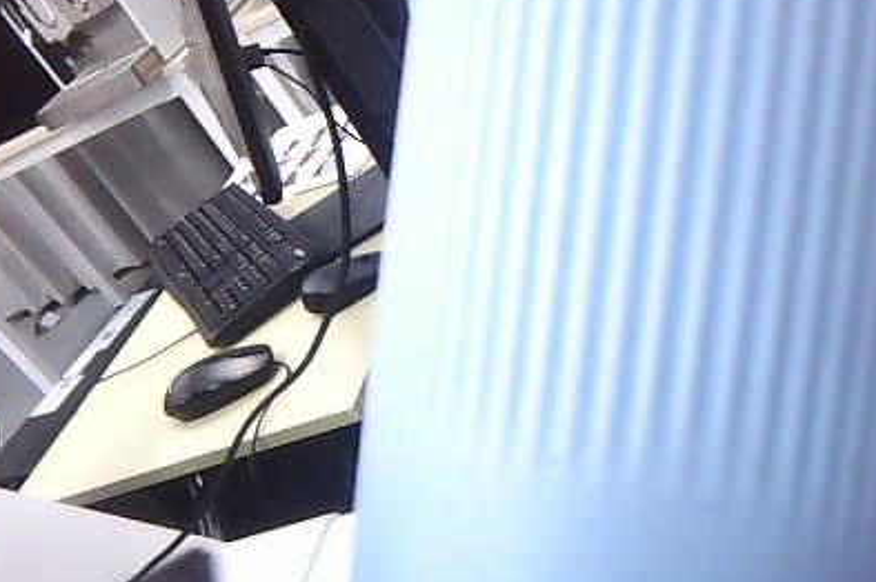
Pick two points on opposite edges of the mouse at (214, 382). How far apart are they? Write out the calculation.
Actual span ~ 10.8 cm
Endpoints: (163, 408), (273, 353)
Apparent span = sqrt((273 - 163)**2 + (408 - 353)**2) = 123 px
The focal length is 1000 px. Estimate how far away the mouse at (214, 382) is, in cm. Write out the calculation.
Depth = focal length * actual span / apparent span = 1000 * 10.8 / 123 = 87.8 cm
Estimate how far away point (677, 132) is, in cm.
8.6
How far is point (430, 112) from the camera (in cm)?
9.7
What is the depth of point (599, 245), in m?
0.087
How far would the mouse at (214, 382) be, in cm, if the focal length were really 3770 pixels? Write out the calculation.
Depth = focal length * actual span / apparent span = 3770 * 10.8 / 123 = 331.0 cm
